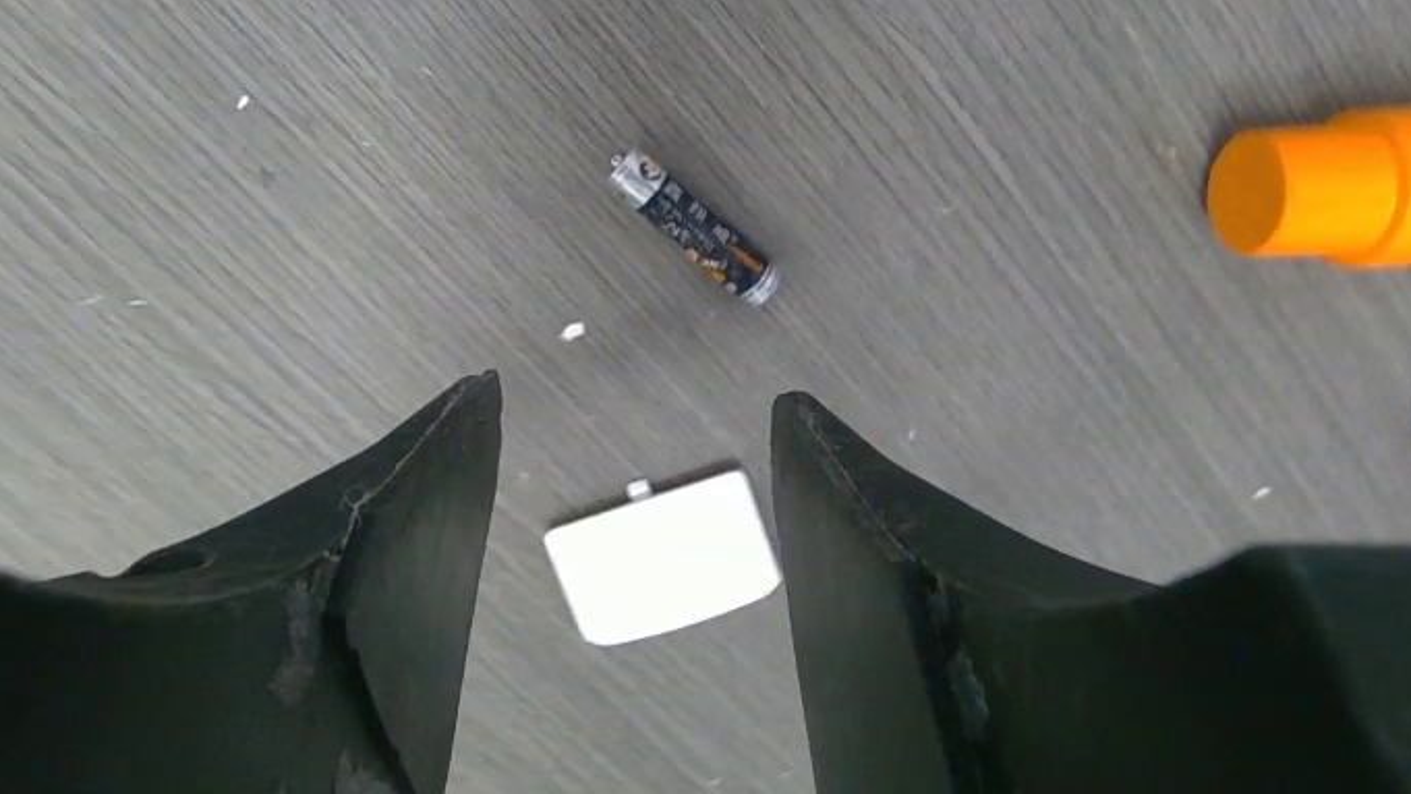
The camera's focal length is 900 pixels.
What width must the gripper clear to close on the thin white plastic cover @ (666, 560)? 1.9 inches
What is the depth value of the dark battery? 7.2 inches
